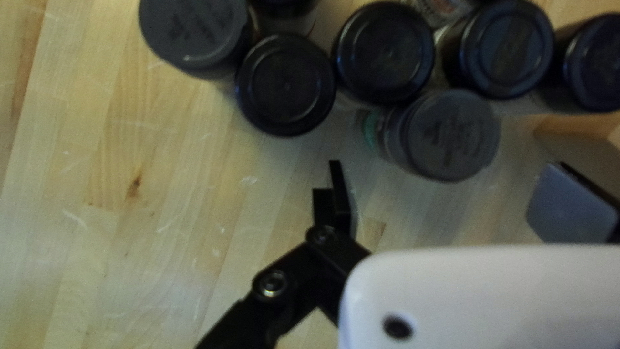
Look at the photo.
What's the depth of the grey-lidded jar at pixel (x=451, y=136) in this frame? 150 mm or so.
What's the depth of the point at (x=595, y=248) in this frame? 81 mm or so.
What's the depth of the point at (x=318, y=306) in this frame? 108 mm or so.
What's the depth of the point at (x=419, y=219) in this frame? 273 mm or so.
